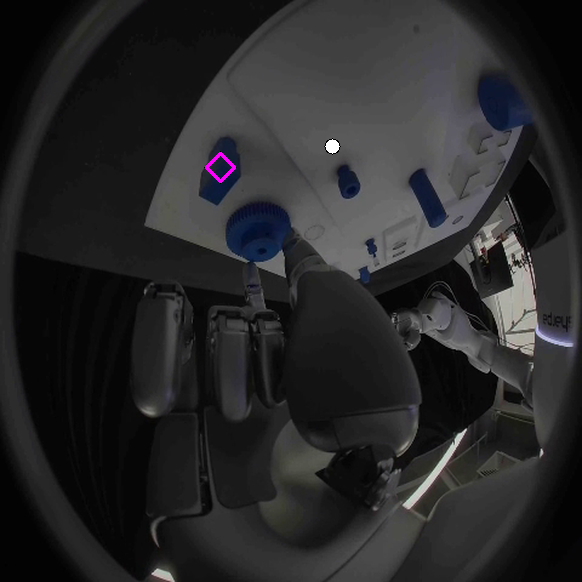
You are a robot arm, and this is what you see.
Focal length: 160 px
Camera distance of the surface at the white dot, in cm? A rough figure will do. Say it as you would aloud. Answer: eight centimetres
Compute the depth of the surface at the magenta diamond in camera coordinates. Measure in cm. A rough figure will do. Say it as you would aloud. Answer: six centimetres
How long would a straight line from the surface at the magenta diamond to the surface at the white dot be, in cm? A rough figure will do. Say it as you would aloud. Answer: six centimetres
